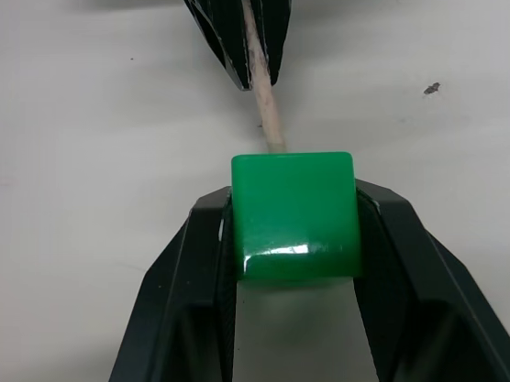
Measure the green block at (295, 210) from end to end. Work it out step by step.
Actual size ~ 2.8 cm
Edge pixels: (294, 154), (298, 281)
Size in the image = sqrt((298 - 294)**2 + (281 - 154)**2) = 127 px
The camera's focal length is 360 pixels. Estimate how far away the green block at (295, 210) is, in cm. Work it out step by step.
Depth = focal length * actual size / size in the image = 360 * 2.8 / 127 = 7.9 cm
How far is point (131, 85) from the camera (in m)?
0.12
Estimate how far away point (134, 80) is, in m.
0.12
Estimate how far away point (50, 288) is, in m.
0.10
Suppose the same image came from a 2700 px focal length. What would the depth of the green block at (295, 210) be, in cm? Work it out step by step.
Depth = focal length * actual size / size in the image = 2700 * 2.8 / 127 = 59.5 cm
